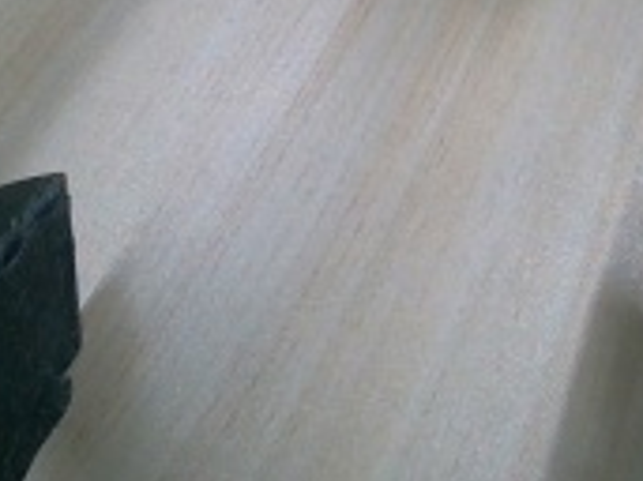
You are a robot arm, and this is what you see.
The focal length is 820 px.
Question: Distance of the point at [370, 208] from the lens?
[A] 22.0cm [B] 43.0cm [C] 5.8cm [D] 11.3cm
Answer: [D] 11.3cm

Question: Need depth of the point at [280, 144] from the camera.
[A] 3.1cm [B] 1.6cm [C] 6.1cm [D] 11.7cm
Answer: [D] 11.7cm

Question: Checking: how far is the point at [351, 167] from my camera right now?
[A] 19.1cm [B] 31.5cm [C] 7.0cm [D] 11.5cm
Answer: [D] 11.5cm

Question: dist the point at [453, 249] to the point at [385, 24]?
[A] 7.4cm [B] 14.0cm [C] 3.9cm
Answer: [C] 3.9cm

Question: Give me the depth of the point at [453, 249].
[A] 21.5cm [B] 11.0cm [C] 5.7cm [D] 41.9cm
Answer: [B] 11.0cm

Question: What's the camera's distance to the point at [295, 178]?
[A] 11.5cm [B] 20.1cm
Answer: [A] 11.5cm

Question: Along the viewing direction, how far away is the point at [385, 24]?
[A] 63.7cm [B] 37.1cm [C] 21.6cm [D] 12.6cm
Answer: [D] 12.6cm

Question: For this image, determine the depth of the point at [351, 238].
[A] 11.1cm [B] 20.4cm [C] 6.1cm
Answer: [A] 11.1cm

